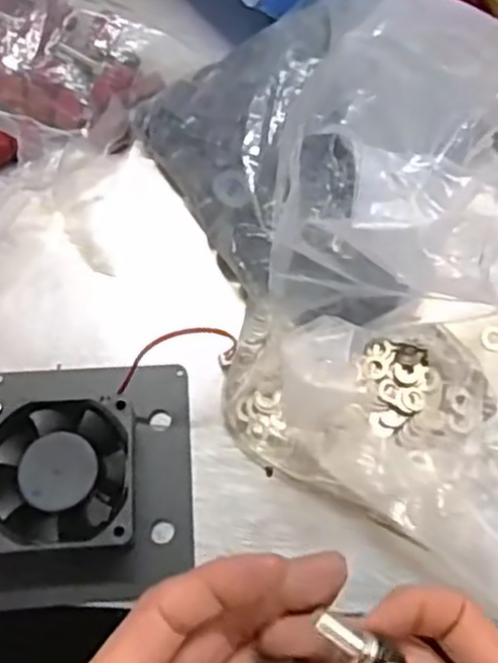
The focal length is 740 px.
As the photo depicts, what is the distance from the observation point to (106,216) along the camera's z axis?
0.39m

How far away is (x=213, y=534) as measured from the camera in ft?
1.09

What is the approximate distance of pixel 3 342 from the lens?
37.4cm

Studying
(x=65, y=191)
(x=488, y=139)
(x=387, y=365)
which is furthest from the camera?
(x=65, y=191)

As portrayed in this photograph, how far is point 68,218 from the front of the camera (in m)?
0.39

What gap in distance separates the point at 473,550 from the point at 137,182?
0.24 metres

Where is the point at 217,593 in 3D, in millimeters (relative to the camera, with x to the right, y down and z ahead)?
(-11, 87, 261)

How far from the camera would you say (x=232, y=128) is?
1.147ft

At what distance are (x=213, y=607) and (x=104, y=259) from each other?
191mm

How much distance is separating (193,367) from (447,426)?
0.392 ft

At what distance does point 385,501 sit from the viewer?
12.67 inches

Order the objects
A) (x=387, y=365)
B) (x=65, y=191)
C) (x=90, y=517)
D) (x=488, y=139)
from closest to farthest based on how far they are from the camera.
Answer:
1. (x=488, y=139)
2. (x=90, y=517)
3. (x=387, y=365)
4. (x=65, y=191)

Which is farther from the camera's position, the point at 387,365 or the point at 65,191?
the point at 65,191

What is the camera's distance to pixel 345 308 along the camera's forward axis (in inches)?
13.15

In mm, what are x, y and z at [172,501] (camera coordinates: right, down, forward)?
(-33, 74, 337)

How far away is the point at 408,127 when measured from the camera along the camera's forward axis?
0.775 feet

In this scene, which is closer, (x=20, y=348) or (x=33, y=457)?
(x=33, y=457)

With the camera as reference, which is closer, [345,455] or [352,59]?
[352,59]

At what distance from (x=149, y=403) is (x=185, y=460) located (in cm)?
3.1

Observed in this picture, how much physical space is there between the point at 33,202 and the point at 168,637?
22.4cm

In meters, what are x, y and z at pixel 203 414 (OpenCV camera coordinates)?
(-0.021, 0.038, 0.352)

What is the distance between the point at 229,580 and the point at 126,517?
6.6 cm

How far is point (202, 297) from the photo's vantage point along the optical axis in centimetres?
38.8
